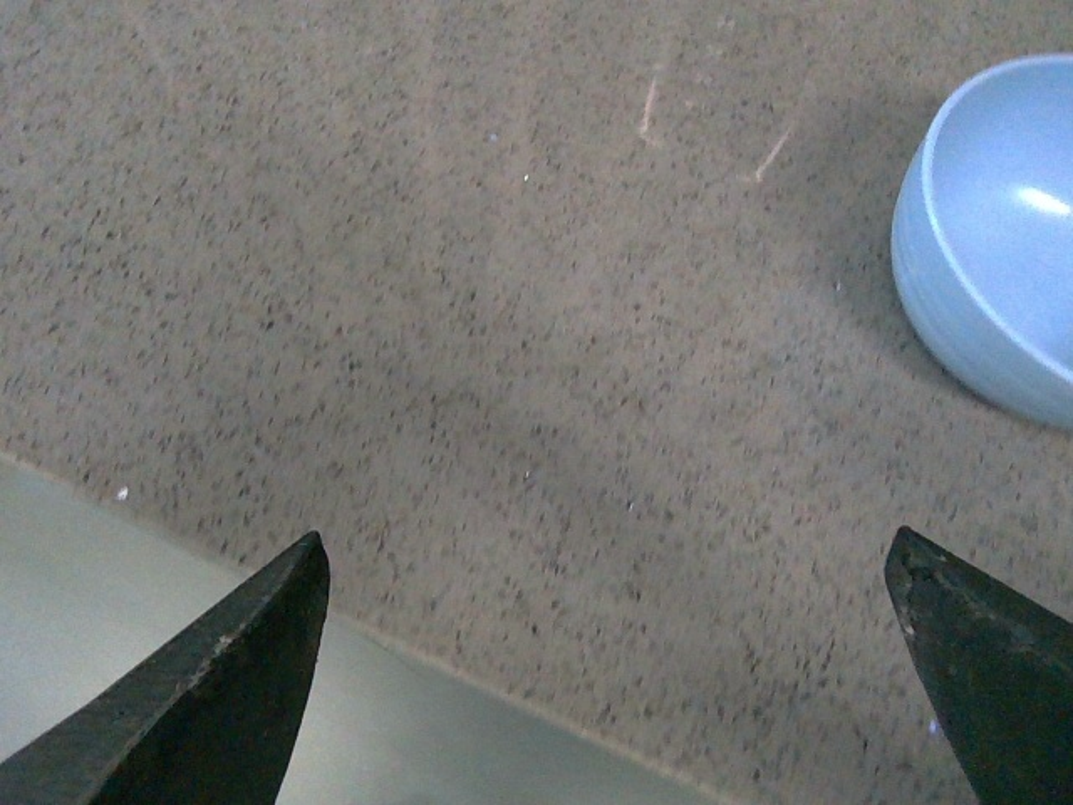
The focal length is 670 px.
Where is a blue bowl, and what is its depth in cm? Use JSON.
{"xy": [998, 235], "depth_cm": 26.4}
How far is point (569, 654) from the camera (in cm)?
19.9
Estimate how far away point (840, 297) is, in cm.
25.1
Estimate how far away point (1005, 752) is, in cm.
7.8
